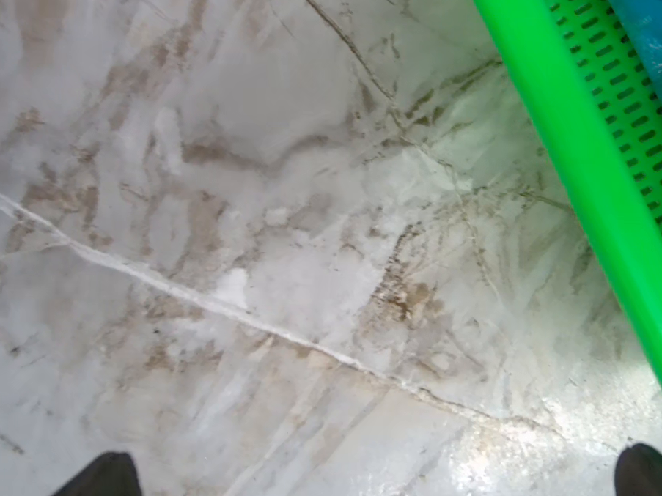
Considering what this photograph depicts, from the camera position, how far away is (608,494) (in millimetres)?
219

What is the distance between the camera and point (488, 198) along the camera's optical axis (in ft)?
0.70

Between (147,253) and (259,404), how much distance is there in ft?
0.28

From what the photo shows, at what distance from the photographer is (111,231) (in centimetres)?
24.4

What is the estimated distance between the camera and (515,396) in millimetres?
221

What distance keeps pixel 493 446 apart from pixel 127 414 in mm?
170

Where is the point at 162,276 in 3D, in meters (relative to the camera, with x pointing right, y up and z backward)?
(-0.077, -0.011, -0.242)

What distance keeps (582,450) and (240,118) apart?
0.21 meters

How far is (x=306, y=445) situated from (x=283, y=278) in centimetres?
7.2

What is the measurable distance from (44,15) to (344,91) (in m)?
0.15

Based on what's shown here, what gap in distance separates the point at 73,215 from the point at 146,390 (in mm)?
85

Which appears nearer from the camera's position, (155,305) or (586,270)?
(586,270)

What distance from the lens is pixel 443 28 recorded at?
209 millimetres

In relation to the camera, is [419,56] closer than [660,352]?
No

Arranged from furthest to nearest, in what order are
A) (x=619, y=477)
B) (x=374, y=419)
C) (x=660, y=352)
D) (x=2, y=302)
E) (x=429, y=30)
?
1. (x=2, y=302)
2. (x=374, y=419)
3. (x=429, y=30)
4. (x=660, y=352)
5. (x=619, y=477)

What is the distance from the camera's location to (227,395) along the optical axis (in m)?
0.24

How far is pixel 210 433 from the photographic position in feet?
0.81

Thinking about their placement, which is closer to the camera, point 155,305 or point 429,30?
point 429,30

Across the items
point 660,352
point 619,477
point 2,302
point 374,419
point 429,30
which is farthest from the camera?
point 2,302

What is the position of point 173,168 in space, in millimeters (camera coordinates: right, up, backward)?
(-72, 36, -236)

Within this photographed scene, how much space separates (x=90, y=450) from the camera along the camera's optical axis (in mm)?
256

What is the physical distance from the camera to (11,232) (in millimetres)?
252

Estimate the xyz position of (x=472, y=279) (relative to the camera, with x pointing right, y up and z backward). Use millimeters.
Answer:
(64, -13, -219)
